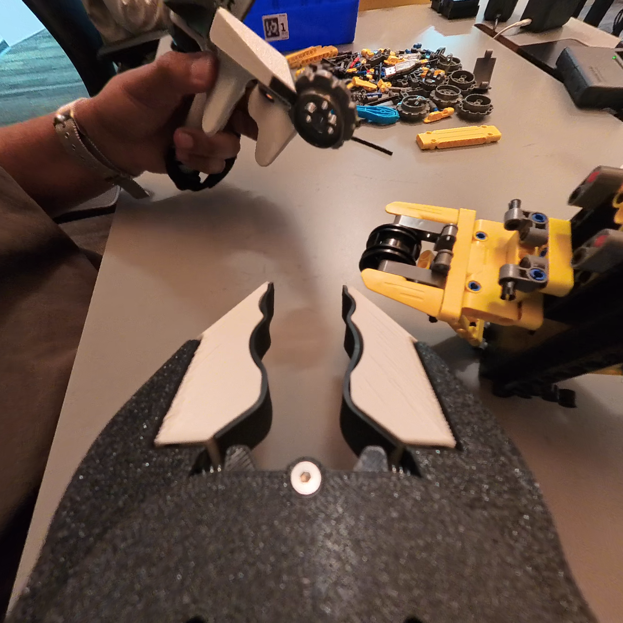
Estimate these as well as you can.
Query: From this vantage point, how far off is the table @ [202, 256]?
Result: 23.3 centimetres
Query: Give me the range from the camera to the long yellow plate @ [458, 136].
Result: 29.4 centimetres
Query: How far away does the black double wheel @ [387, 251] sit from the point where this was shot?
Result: 13.2 centimetres
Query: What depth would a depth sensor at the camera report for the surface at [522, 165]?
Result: 27.6 centimetres
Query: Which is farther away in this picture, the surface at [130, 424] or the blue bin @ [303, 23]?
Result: the blue bin @ [303, 23]
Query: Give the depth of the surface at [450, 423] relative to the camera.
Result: 6.7 centimetres
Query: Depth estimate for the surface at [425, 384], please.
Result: 7.7 centimetres
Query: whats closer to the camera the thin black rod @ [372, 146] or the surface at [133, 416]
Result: the surface at [133, 416]
